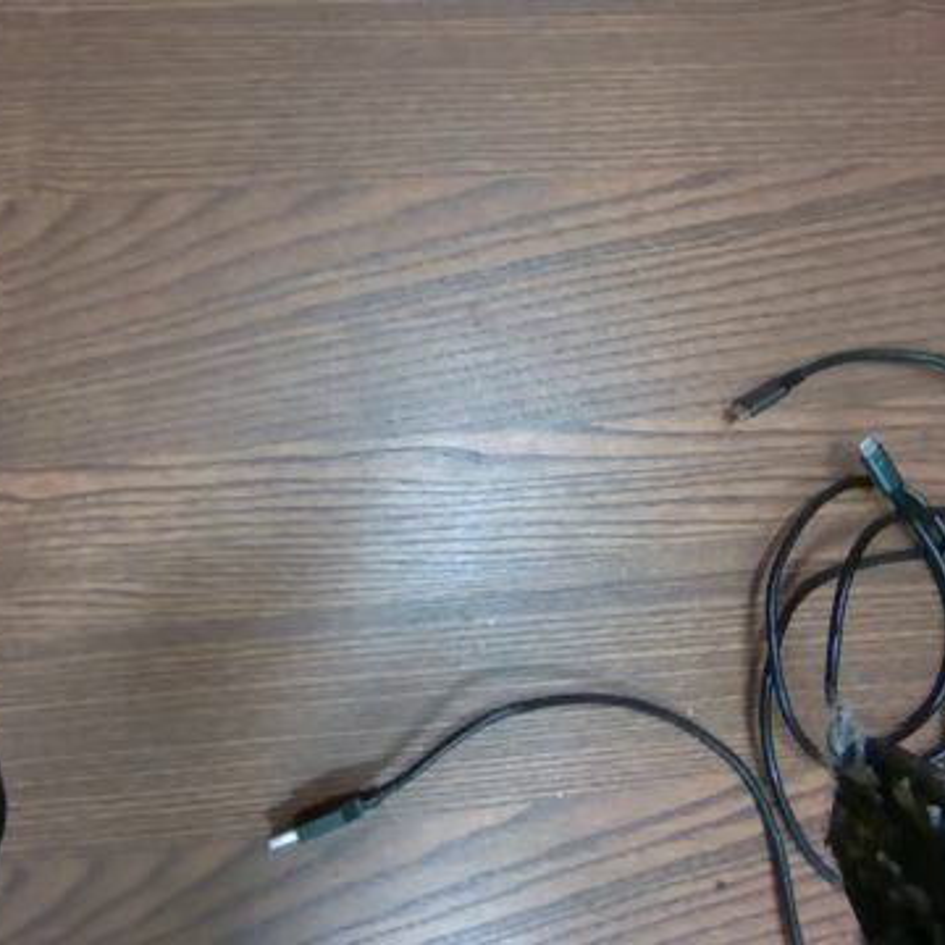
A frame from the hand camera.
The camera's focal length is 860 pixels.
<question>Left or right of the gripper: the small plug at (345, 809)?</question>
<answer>Left!</answer>
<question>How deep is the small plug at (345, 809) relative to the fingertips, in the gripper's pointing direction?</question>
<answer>About 18.3 cm along the axis.</answer>
